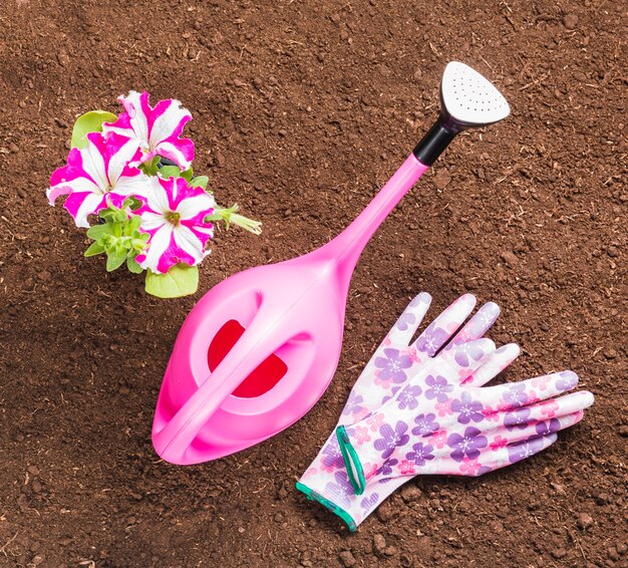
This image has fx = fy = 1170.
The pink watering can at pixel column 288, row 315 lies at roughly 39.5 in from the camera.
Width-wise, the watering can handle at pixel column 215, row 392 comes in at 0.9 in.
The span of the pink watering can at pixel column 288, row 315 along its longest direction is 17.1 in.
